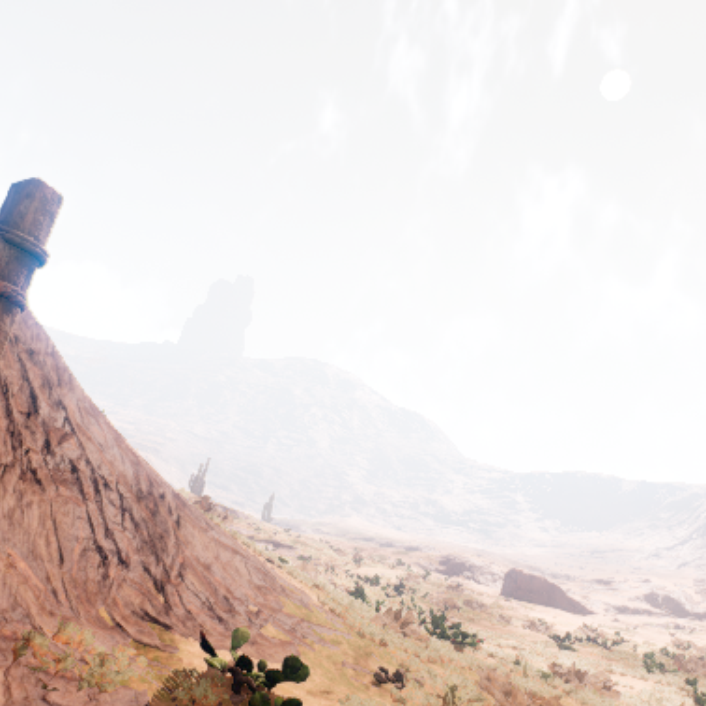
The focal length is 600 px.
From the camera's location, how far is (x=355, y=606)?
1046 centimetres

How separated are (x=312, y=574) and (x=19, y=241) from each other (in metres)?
13.4

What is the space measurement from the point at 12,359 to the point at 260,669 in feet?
14.9

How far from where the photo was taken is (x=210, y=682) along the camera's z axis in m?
5.30

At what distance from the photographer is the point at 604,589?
57.0 meters

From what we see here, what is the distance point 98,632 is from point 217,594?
2102 mm

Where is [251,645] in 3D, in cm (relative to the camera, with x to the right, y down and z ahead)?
(-121, 353, 705)

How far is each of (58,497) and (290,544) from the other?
1355 inches

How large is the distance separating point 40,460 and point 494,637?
1822 cm

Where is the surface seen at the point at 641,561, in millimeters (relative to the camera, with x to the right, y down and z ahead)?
(35612, 25902, 71121)

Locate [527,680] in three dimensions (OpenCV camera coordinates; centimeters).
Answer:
(284, 534, 934)

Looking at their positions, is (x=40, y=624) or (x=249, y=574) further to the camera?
(x=249, y=574)

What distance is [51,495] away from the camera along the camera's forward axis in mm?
6467

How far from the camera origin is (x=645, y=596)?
177 feet

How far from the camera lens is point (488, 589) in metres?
47.6

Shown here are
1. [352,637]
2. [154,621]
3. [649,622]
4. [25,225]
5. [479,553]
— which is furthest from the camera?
[479,553]

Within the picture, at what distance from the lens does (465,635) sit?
41.4ft

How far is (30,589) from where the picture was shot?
545cm

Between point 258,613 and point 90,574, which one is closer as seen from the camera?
point 90,574

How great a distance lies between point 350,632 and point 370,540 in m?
58.9

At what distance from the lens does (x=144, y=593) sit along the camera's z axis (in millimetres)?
6563

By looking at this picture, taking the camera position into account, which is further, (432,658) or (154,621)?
(432,658)

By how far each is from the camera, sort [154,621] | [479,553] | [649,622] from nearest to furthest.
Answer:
1. [154,621]
2. [649,622]
3. [479,553]
